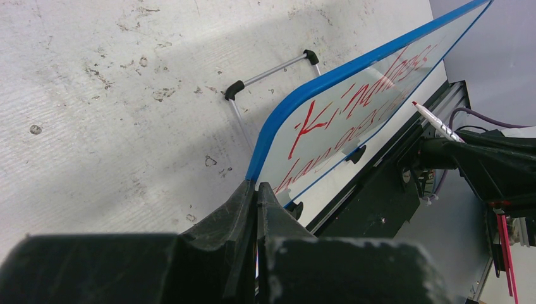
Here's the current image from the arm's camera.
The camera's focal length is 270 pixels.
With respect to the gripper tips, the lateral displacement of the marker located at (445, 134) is 22 cm to the right.
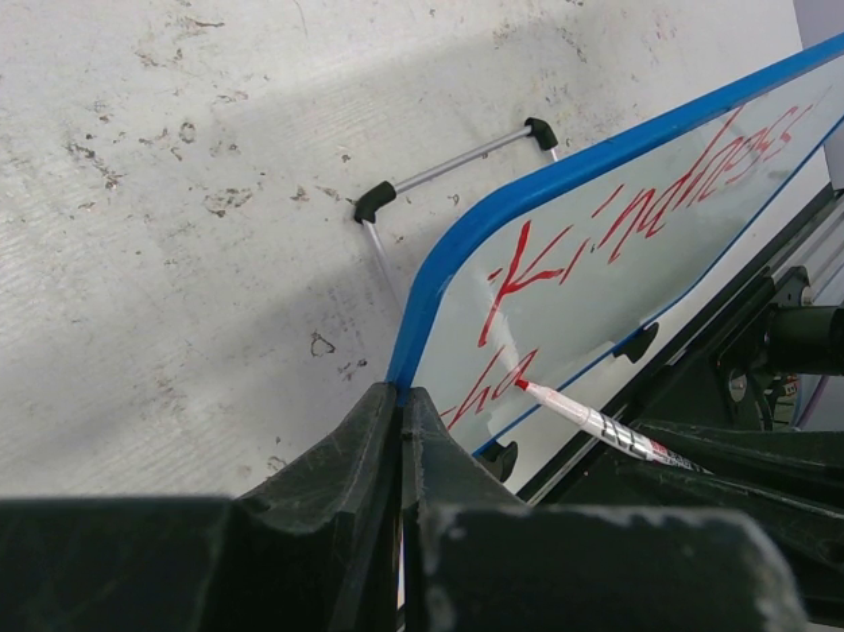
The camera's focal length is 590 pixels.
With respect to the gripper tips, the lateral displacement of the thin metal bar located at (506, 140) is 5 cm to the right.
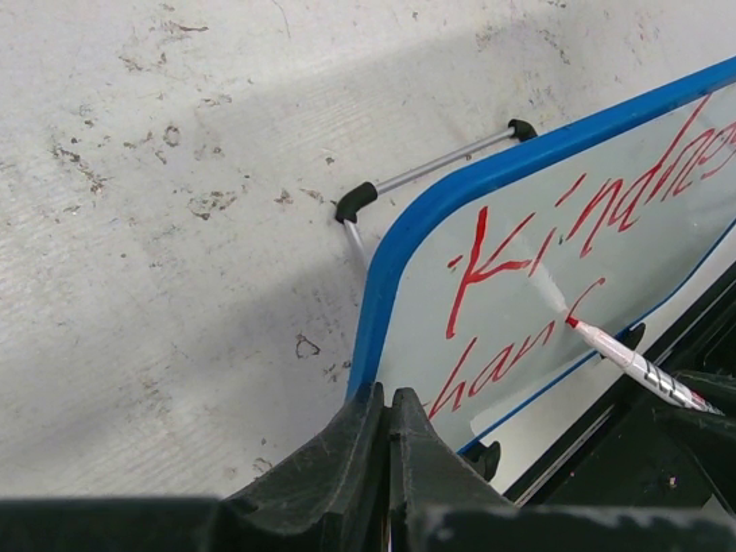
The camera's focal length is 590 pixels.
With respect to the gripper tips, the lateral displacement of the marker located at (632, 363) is 10 cm to the right.
